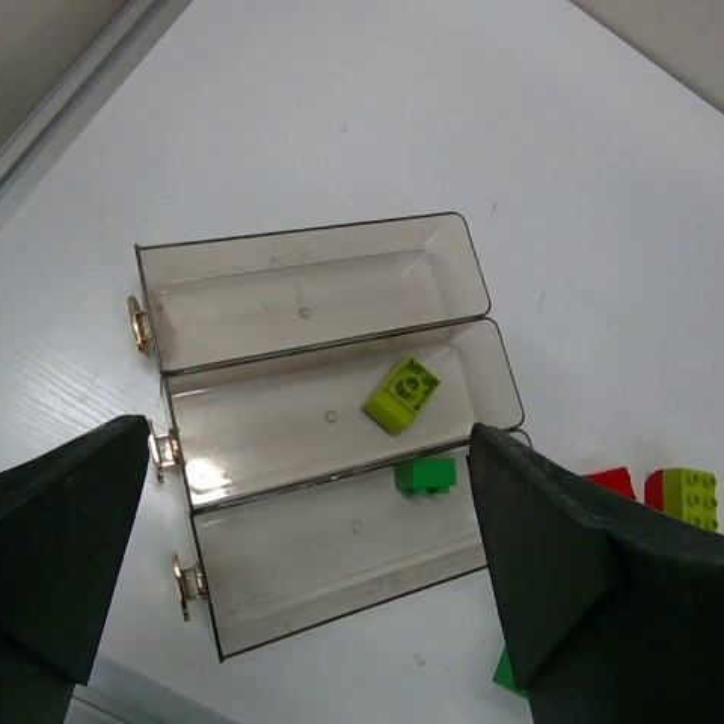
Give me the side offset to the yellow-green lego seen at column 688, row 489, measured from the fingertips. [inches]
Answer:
11.0 right
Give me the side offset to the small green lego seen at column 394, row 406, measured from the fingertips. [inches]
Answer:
2.0 right
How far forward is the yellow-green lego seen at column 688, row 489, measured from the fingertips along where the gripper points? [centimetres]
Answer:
13.3
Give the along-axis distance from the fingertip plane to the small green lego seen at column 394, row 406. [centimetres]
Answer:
16.1
